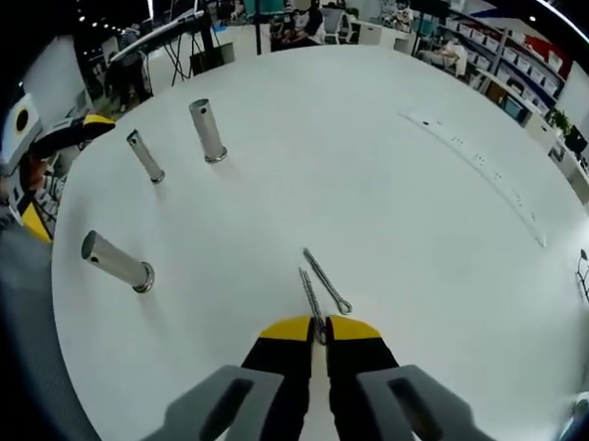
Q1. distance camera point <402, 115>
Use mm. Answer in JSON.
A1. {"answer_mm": 255}

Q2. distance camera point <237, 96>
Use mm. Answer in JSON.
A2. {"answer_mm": 292}

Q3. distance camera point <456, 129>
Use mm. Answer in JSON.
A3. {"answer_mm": 248}

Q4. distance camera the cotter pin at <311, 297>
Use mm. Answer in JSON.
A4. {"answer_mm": 131}

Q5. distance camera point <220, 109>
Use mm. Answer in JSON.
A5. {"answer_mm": 270}

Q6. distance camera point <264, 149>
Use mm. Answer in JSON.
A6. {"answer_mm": 211}

